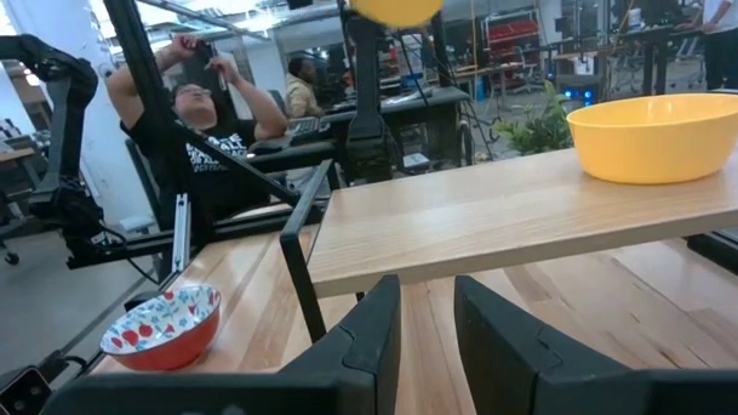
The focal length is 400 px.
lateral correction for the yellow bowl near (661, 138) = right
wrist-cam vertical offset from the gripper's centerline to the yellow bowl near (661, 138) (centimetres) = up: 1.4
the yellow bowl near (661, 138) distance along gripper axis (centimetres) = 17.0
